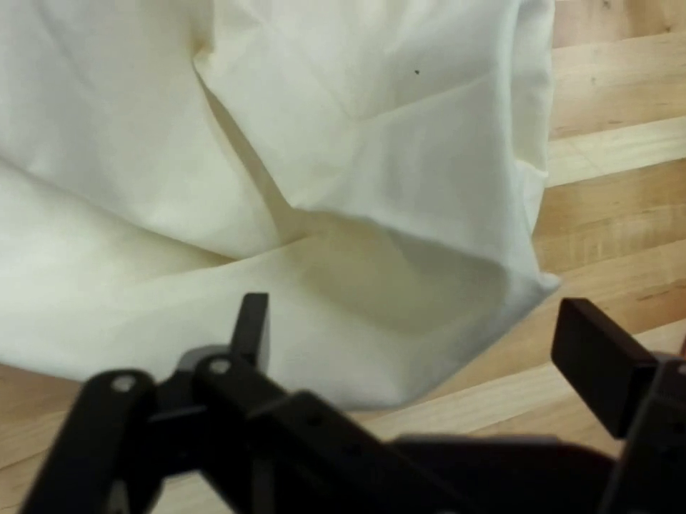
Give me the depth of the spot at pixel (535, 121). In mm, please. 226 mm
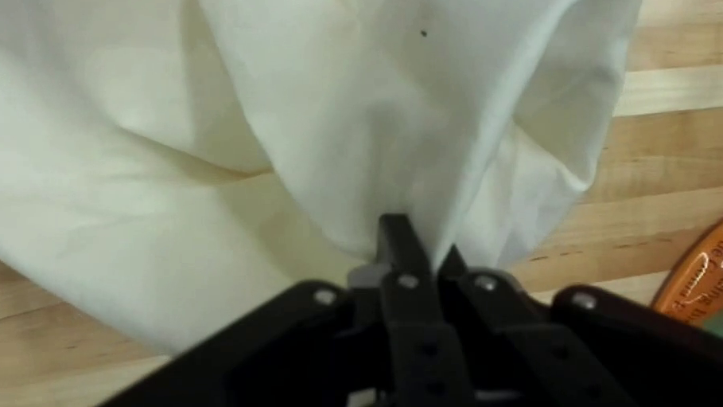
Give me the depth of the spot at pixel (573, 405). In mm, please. 87 mm
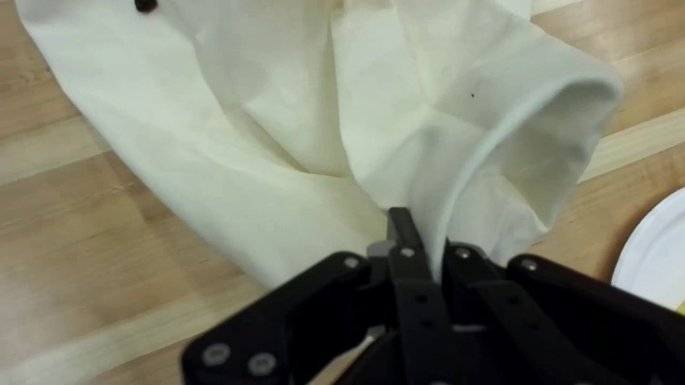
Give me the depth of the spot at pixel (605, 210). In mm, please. 310 mm
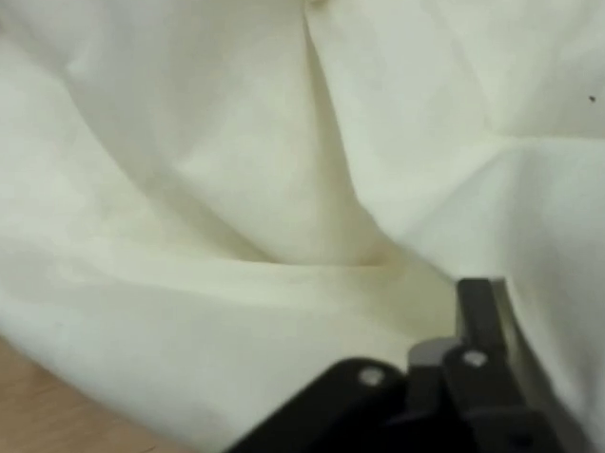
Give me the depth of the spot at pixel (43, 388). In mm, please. 262 mm
